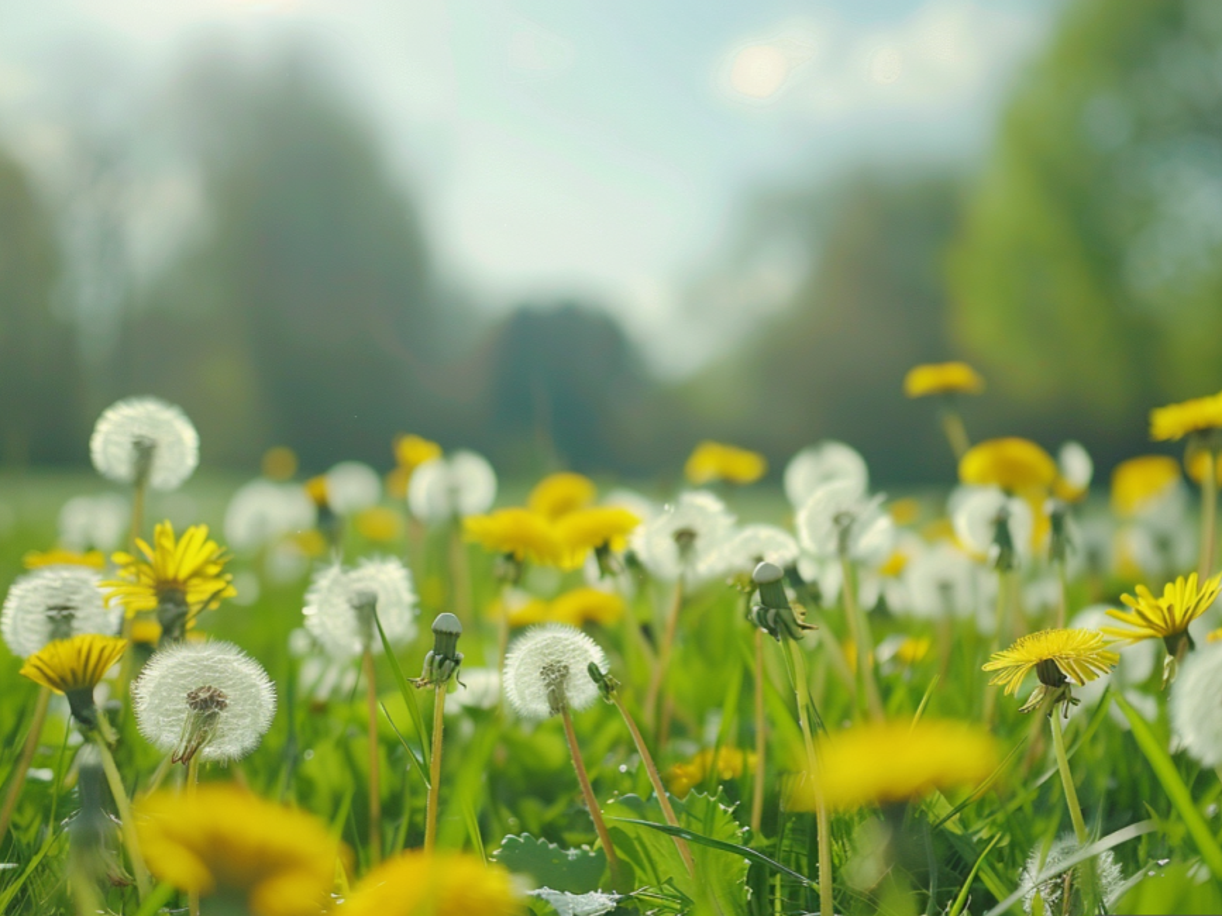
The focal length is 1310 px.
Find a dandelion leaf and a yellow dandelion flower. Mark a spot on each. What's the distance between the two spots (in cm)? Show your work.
Dandelion leaf: pixel (553, 863), depth ≈ 43.7 cm
Yellow dandelion flower: pixel (240, 849), depth ≈ 27.3 cm
Gap across the image ≈ 7.1 cm
Depth gap = 43.7 - 27.3 = 16.4 cm
Distance = √(gap across the image² + depth gap²) = √(7.1² + 16.4²) = 17.9 cm
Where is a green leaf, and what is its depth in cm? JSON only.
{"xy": [1174, 789], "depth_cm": 36.5}
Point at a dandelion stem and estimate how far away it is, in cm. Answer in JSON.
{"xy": [818, 791], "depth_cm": 39.1}
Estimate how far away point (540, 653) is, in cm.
43.2
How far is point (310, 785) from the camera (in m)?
0.571
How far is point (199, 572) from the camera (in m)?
0.484
